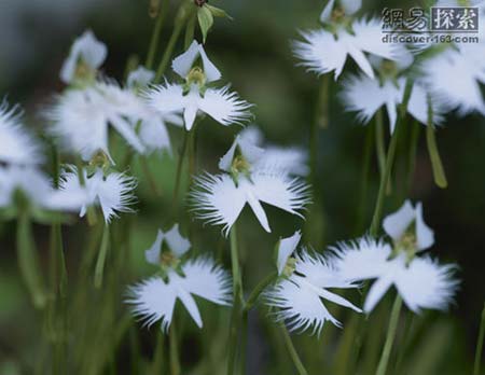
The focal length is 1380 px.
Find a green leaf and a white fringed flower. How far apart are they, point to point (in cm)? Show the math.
Green leaf: pixel (205, 21), depth ~ 38.2 cm
White fringed flower: pixel (397, 274), depth ~ 36.4 cm
Difference in the image plane ~ 8.6 cm
Depth difference = 38.2 - 36.4 = 1.8 cm
Total distance = sqrt(difference in the image plane**2 + depth difference**2) = sqrt(8.6**2 + 1.8**2) = 8.8 cm
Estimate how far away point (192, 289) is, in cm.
40.7
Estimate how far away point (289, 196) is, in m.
0.396
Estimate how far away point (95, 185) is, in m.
0.387
